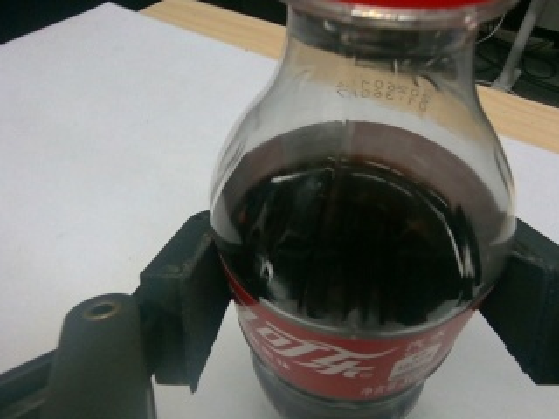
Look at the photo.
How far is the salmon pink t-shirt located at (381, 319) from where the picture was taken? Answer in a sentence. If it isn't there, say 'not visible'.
not visible
Report the depth value at the small cola bottle located at (364, 217). Tell me briefly. If it isn't there, say 'not visible'.
Somewhere near 6.3 cm.
Does the camera see pixel (20, 360) at a greater distance than pixel (537, 306)? (Y/N)
Y
